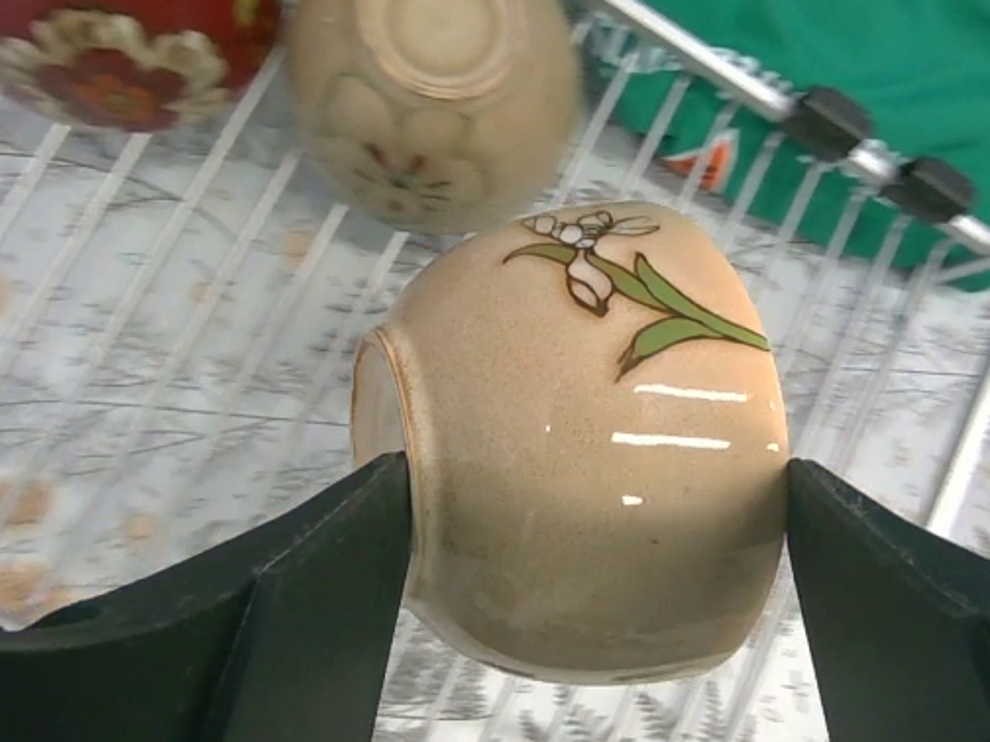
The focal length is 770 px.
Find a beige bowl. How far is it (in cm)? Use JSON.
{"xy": [570, 379], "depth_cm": 13.9}
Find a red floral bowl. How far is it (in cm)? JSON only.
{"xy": [134, 10], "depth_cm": 22.7}
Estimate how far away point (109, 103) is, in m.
0.25
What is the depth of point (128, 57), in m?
0.23
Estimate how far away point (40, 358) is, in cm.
29.9
